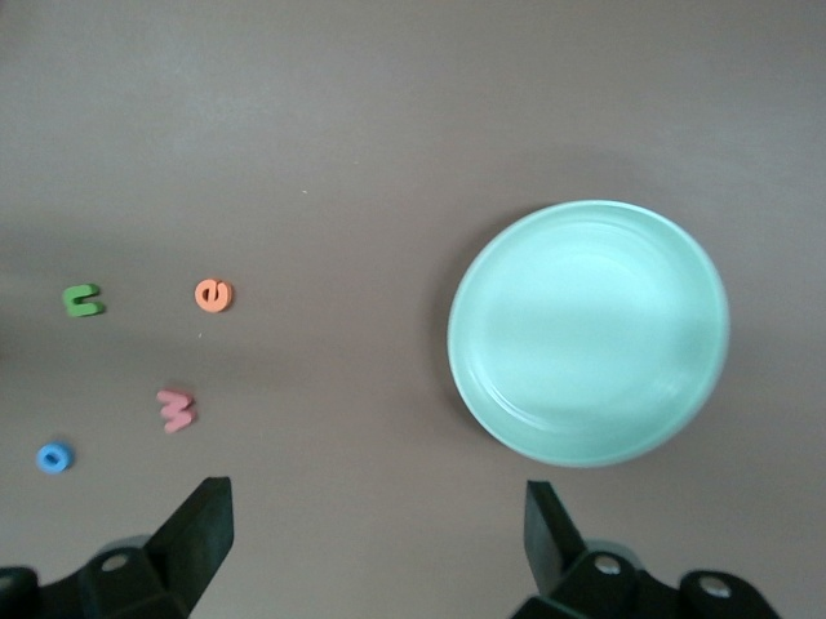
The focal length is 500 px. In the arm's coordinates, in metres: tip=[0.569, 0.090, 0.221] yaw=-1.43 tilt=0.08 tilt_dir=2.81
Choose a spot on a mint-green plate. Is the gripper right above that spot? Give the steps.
Mint-green plate: at (589, 325)
Spot straight below the gripper: (409, 333)
Error right in the picture: about 0.136 m
Error up in the picture: about 0.007 m
Picture right, in the arm's axes = (cos(yaw), sin(yaw)) = (cos(-1.43), sin(-1.43)) = (0.140, -0.990)
Picture up, in the arm's axes = (-sin(yaw), cos(yaw)) = (0.990, 0.140)
Move = error right * picture right + error up * picture up = 0.136 * (0.140, -0.990) + 0.007 * (0.990, 0.140) = (0.026, -0.134) m
New position = tip + move = (0.569, 0.090) + (0.026, -0.134) = (0.595, -0.044) m
Length of the move = sqrt(0.026^2 + (-0.134)^2) = 0.136 m
Lined up (within 0.02 m)? 0.136 >= 0.02, so no
